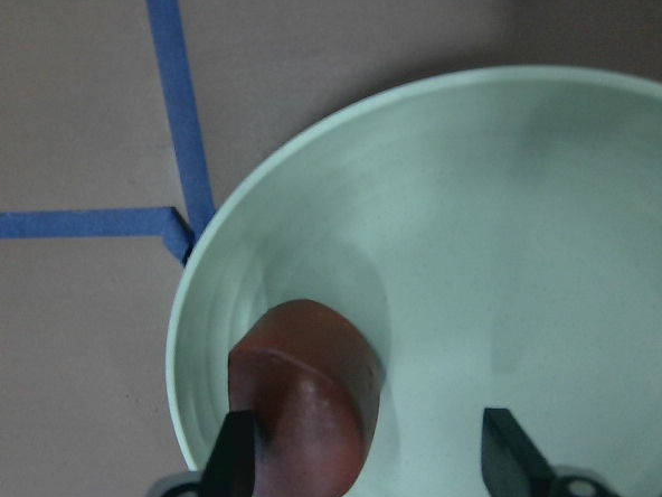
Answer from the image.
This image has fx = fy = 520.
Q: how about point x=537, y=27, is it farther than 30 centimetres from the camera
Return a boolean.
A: False
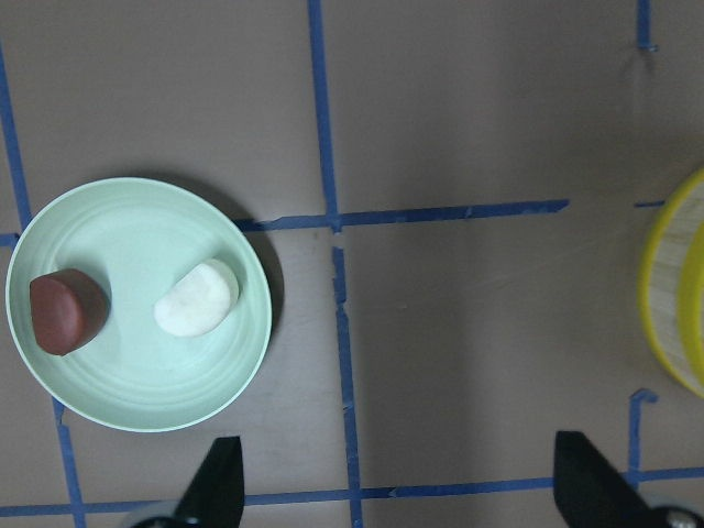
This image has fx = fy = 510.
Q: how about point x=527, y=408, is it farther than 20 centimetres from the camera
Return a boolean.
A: True
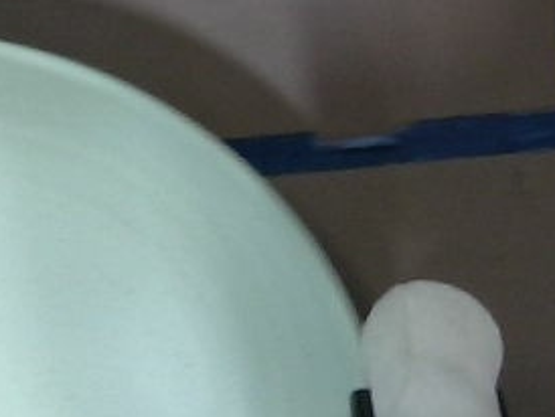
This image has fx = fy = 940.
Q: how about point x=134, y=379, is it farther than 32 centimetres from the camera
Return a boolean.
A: False
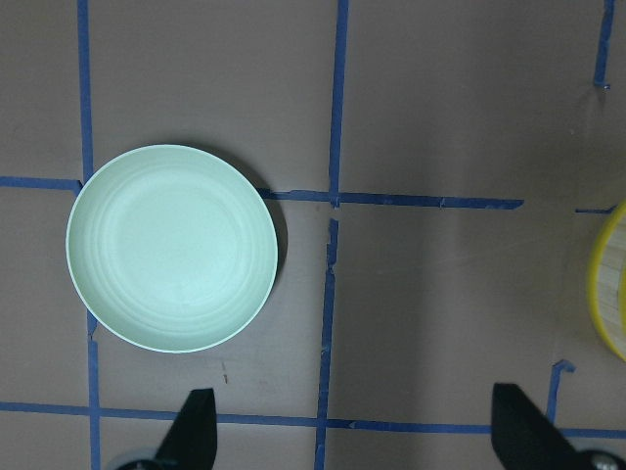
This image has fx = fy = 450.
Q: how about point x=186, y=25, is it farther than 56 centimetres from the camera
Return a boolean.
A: False
